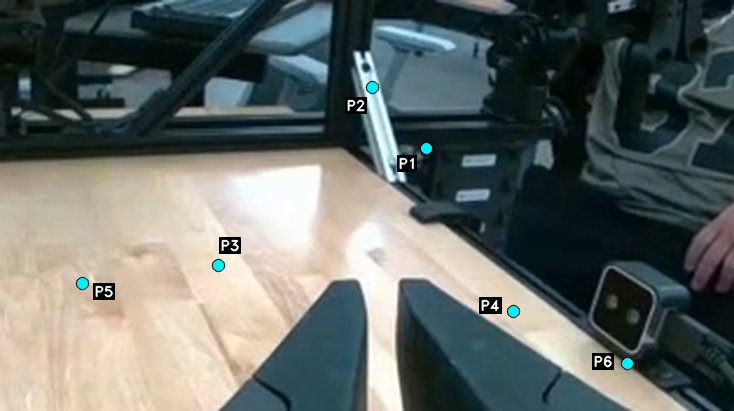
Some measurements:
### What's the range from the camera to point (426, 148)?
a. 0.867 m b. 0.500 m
a

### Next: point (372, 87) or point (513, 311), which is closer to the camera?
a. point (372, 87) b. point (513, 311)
b

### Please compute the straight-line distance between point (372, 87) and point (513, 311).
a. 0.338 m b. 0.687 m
a

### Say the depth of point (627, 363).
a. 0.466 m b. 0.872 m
a

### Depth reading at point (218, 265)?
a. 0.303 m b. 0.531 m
b

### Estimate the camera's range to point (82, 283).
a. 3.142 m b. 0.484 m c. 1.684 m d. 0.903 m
b

